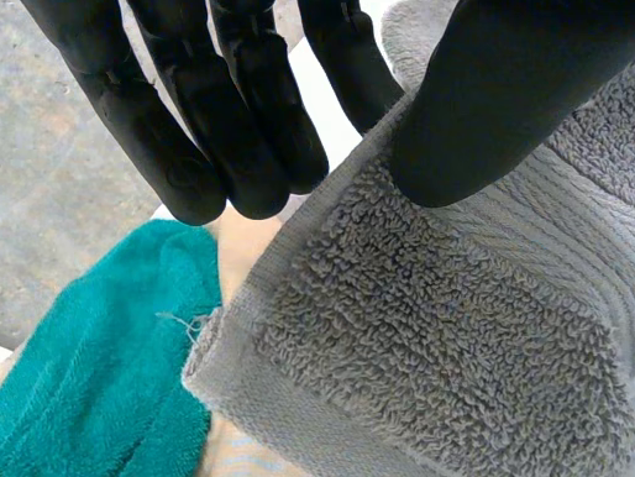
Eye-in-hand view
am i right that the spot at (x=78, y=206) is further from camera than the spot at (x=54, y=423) yes
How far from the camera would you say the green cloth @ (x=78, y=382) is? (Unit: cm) 29 centimeters
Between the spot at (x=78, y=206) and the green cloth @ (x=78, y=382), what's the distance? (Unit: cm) 33 centimeters
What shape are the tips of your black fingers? Rounded
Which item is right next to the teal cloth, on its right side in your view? A grey towel is right next to the teal cloth.
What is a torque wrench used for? It is used to tighten a bolt or nut to a specific torque.
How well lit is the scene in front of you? Brightly and evenly lit
